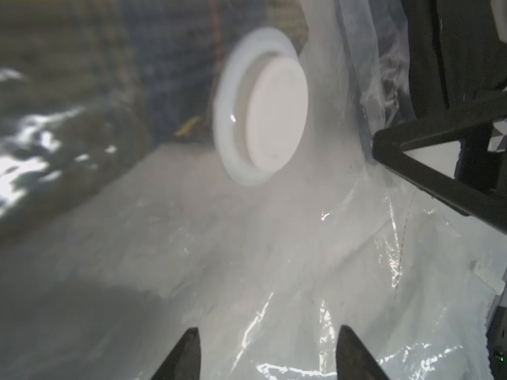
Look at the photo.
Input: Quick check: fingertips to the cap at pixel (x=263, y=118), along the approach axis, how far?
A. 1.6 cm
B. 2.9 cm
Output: B.
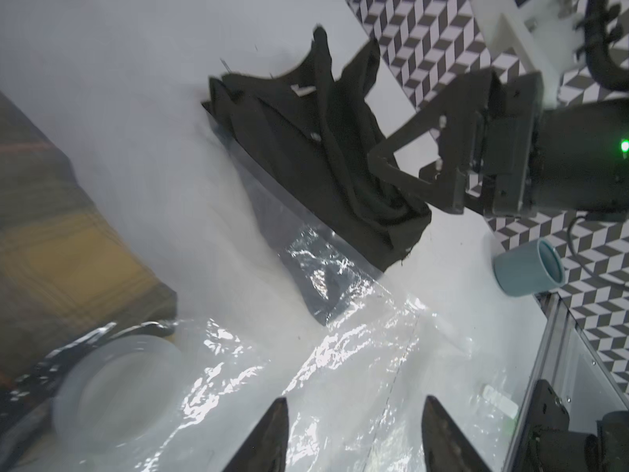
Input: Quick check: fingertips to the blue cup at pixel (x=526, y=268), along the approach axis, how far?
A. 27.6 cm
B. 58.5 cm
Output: A.
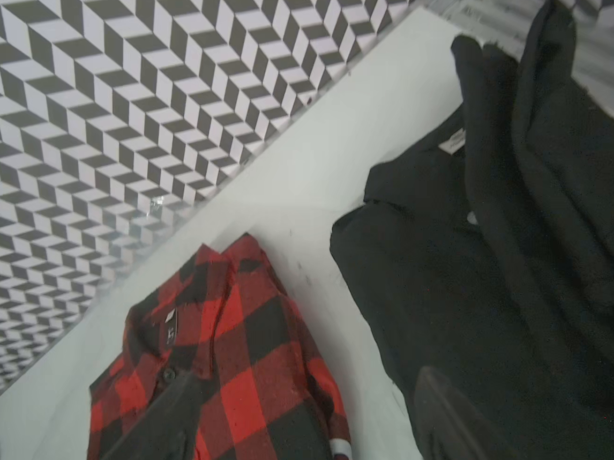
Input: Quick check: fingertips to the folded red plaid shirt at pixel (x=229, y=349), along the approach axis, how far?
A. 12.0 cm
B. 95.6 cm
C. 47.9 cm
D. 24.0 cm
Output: A.
